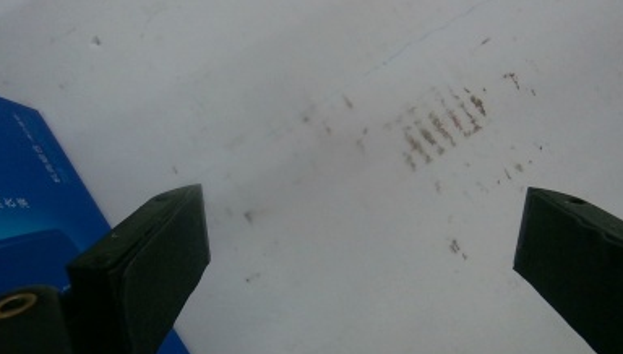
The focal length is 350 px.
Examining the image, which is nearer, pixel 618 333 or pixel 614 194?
pixel 618 333

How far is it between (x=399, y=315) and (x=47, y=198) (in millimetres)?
222

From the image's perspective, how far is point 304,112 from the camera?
24.2 centimetres

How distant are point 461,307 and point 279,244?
0.442 feet

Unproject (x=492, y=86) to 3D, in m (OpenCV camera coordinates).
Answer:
(0.131, -0.065, 0.249)

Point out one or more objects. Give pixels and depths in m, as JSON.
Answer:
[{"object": "blue box", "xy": [30, 192], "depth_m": 0.178}]

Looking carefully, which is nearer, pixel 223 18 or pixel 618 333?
pixel 618 333

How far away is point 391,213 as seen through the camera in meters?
0.24

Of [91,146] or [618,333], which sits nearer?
[618,333]

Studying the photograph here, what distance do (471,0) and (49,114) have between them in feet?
0.99

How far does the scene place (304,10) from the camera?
0.803ft

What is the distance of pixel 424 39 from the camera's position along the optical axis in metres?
0.25

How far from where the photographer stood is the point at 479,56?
250mm

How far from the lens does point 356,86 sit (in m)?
0.24

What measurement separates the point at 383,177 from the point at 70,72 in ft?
0.72

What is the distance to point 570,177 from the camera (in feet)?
0.82

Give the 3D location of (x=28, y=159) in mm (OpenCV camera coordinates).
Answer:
(-151, -9, 193)

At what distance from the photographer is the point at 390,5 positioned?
24.8 centimetres
